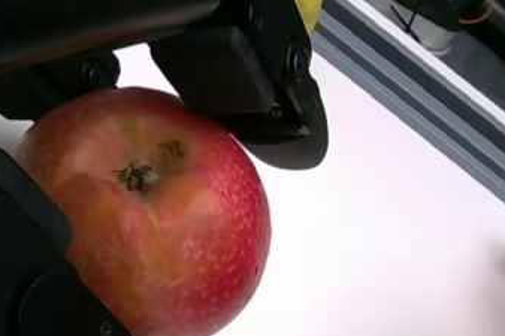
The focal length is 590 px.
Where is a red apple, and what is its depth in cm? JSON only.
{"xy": [156, 206], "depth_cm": 12.6}
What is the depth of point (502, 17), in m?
3.108
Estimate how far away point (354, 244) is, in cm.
26.0
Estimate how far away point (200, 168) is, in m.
0.136
